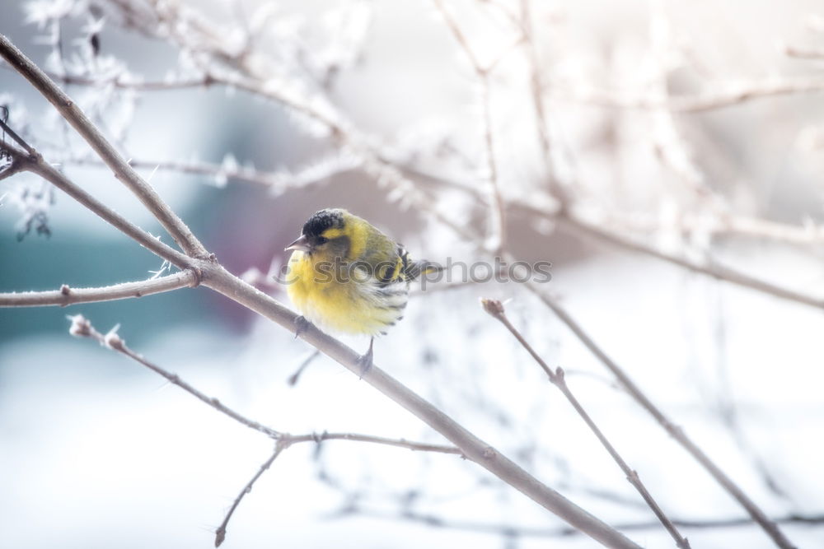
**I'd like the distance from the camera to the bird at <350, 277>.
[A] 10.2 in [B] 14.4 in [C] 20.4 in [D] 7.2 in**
[C]

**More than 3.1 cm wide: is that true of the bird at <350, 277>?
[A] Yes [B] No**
[A]

